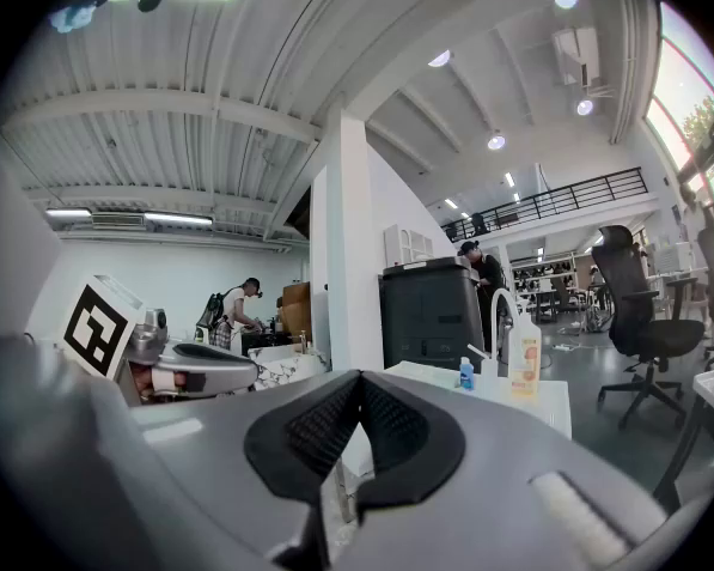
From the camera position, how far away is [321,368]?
111.6cm

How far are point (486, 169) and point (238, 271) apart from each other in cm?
730.1

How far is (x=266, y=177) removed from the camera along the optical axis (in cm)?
219.6

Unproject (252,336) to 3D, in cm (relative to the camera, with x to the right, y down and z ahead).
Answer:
(-115.3, 57.2, 181.5)

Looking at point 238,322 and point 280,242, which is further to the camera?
point 280,242

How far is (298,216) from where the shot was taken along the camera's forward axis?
302.0cm

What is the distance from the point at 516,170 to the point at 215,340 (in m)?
7.46

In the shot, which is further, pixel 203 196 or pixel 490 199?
pixel 490 199

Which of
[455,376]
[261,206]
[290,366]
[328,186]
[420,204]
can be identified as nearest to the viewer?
[455,376]

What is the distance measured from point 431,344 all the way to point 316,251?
4.749ft

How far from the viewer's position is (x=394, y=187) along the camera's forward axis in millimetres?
2895

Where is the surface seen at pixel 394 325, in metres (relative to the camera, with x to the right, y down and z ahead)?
(0.225, 0.241, 1.072)

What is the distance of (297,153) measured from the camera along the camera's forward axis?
70.20 inches

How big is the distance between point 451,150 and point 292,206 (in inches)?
199.66

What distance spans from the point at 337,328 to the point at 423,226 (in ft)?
9.86

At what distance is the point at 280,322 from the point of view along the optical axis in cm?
202.0

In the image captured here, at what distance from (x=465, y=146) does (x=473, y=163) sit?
2.010ft

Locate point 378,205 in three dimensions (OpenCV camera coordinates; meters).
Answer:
(0.316, -1.193, 2.529)

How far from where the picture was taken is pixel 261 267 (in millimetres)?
3907

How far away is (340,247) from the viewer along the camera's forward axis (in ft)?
3.29

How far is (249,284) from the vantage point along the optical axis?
2064mm

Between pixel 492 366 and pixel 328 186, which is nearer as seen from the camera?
pixel 492 366

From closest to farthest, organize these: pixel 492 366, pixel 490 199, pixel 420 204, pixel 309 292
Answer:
pixel 492 366 < pixel 309 292 < pixel 420 204 < pixel 490 199
